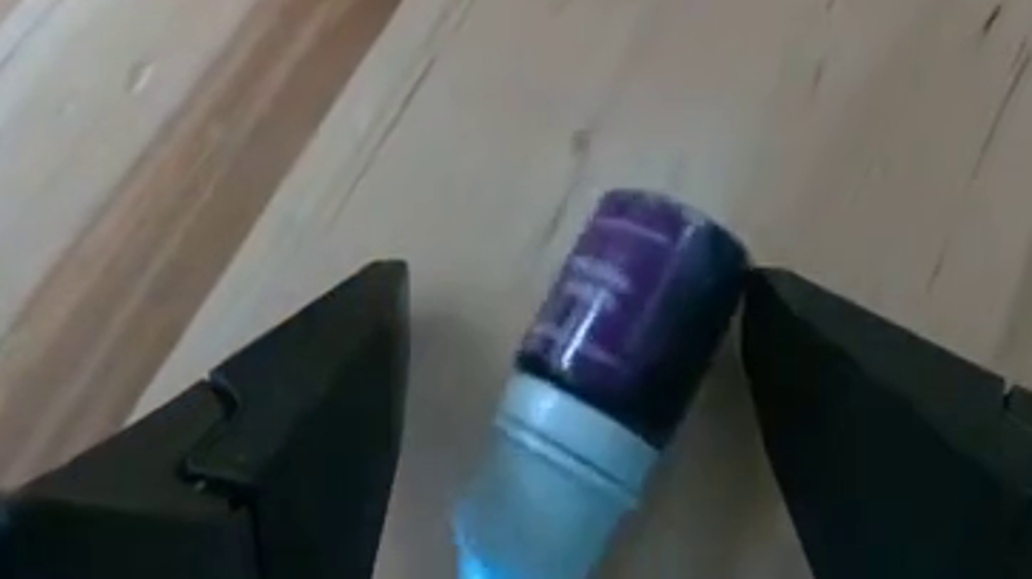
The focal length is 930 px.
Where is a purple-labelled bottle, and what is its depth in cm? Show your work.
Location: (611, 360)
Opposite edges: (508, 389), (652, 464)
Size in pixels = √((652 - 508)² + (464 - 389)²) = 162 px
Actual size ≈ 1.7 cm
Depth = focal length × actual size / size in pixels = 930 × 1.7 / 162 = 9.8 cm
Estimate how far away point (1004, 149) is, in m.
0.119
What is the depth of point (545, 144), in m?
0.120
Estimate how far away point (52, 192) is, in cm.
12.0
